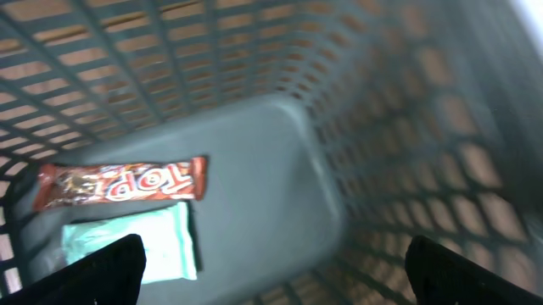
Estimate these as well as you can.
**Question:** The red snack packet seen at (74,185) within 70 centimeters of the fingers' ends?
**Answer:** Yes.

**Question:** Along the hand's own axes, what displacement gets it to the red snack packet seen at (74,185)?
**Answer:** Left: 22.2 centimeters, down: 9.5 centimeters, forward: 18.5 centimeters.

